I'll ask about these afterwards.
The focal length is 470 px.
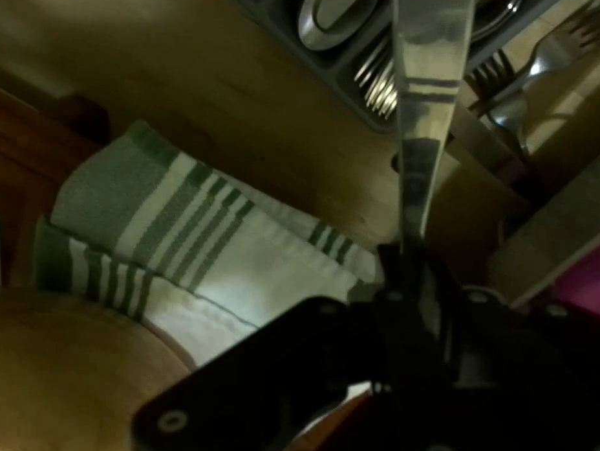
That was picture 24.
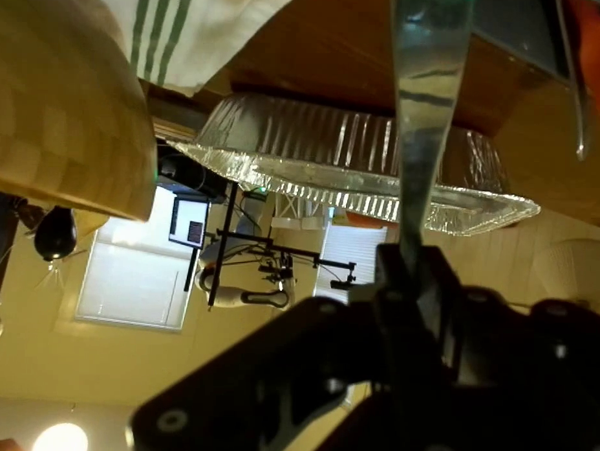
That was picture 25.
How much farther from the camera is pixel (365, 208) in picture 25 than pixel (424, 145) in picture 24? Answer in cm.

44.8cm

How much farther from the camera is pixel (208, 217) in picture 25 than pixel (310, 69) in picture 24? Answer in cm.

191.8cm

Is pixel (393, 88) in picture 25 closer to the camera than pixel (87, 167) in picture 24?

no

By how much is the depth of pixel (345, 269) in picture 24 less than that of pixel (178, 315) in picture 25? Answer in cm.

358.7cm

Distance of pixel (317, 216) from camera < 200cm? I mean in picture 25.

no

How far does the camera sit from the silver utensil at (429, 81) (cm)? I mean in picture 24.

15.1cm

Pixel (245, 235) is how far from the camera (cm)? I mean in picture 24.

30.2cm

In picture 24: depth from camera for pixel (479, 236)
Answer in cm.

41.6cm

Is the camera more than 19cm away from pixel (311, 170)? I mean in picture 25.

yes

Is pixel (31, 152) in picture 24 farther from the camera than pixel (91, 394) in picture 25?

no

